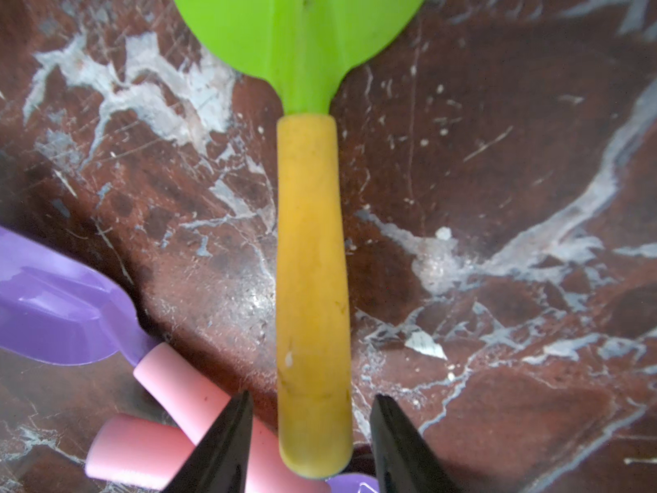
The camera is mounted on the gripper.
* **pixel 610,87 distance from lens:** 7.8 cm
* **est. distance pixel 63,189 to pixel 197,157:** 6.3 cm
* **larger camera distance pixel 197,157 or pixel 541,448:** pixel 541,448
